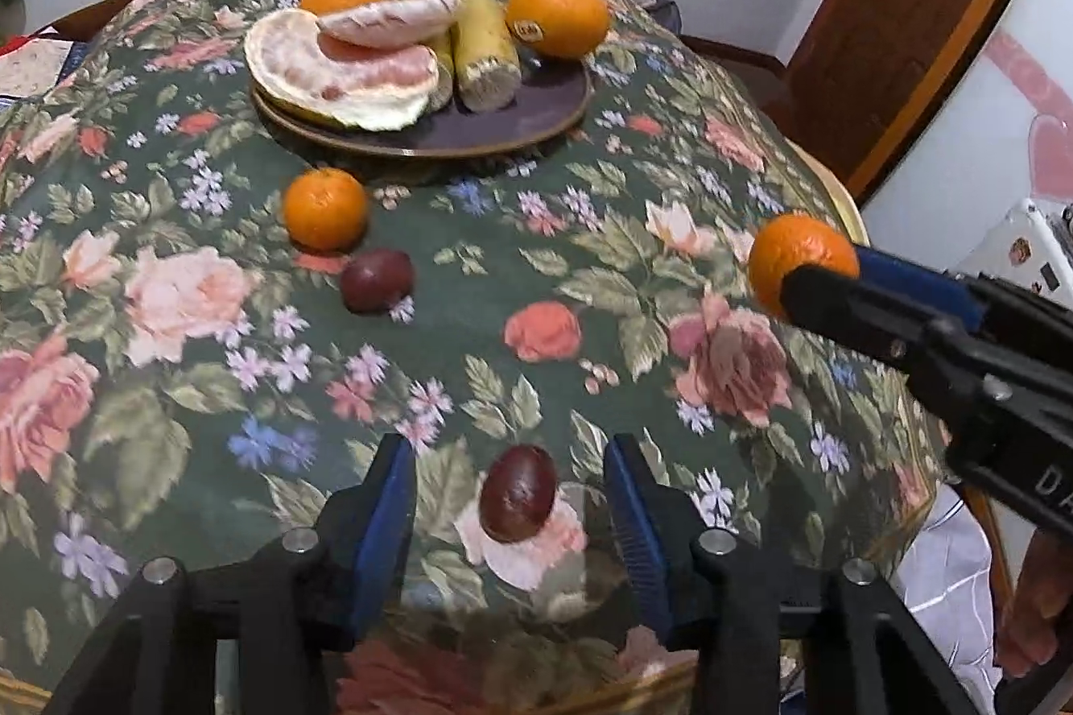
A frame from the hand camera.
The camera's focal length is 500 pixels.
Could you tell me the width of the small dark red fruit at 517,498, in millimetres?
19
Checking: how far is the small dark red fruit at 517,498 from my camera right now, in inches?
4.8
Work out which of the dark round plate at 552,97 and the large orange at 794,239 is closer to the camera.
large orange
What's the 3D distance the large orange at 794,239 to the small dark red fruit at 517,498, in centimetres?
10.7
